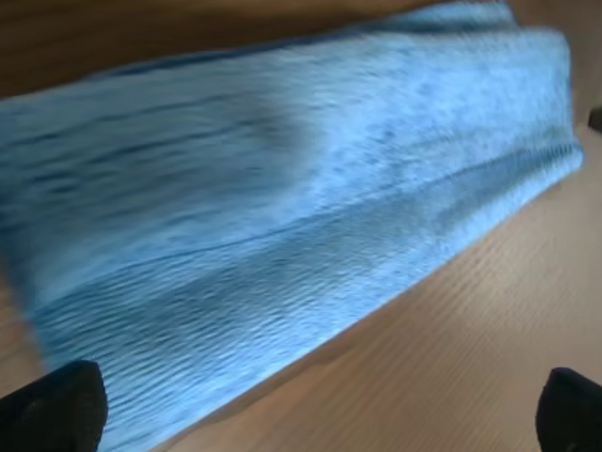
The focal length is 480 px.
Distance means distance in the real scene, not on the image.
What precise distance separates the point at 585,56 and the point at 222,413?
0.369 meters

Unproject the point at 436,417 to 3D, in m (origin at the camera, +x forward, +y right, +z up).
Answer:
(0.241, 0.070, -0.098)

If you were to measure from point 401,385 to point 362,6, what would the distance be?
18.0 cm

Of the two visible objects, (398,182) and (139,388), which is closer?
(139,388)

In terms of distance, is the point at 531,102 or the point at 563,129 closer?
the point at 531,102

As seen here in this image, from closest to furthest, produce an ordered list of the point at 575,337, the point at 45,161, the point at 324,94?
1. the point at 45,161
2. the point at 324,94
3. the point at 575,337

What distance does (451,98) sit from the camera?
22.2 cm

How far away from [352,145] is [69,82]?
0.323ft

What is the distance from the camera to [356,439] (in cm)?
20.8

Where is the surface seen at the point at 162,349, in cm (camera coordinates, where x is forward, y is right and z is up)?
(13.7, -3.9, -3.5)

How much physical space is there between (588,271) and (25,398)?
37.7cm

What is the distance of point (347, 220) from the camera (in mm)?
187

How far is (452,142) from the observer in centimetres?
22.8

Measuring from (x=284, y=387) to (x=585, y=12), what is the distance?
1.207 feet

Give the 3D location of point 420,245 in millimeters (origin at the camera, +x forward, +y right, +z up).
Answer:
(201, 51, -8)

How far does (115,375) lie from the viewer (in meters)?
0.129

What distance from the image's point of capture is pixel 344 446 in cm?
20.4

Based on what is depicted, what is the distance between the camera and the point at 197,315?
0.145 metres

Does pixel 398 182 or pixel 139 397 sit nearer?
pixel 139 397

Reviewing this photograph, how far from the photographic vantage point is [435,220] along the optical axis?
0.692 ft

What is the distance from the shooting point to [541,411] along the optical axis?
0.309ft

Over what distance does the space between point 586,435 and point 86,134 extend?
0.119 m

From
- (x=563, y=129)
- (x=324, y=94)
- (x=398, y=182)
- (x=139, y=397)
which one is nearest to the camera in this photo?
(x=139, y=397)
